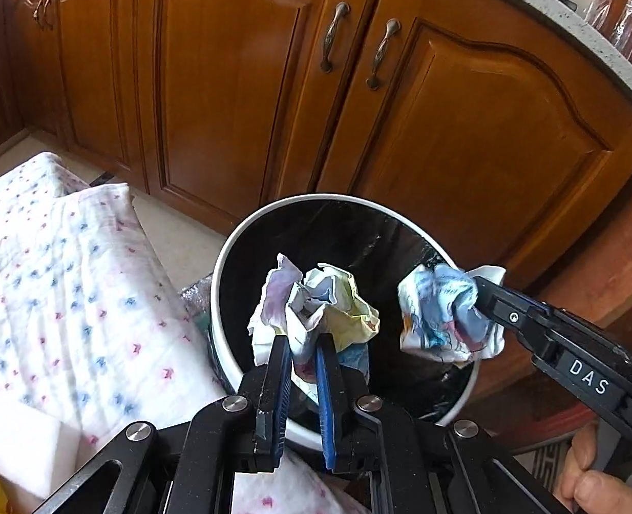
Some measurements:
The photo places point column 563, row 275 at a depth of 48.8 centimeters.
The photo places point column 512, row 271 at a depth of 50.0 centimeters.
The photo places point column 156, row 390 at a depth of 15.7 centimeters.
